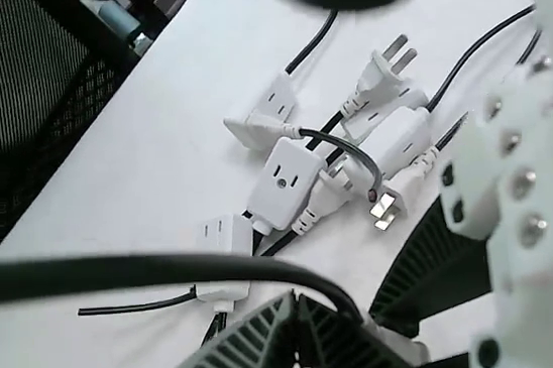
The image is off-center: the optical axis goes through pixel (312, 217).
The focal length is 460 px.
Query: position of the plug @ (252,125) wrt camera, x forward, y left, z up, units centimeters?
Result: (25.5, 3.3, 5.1)
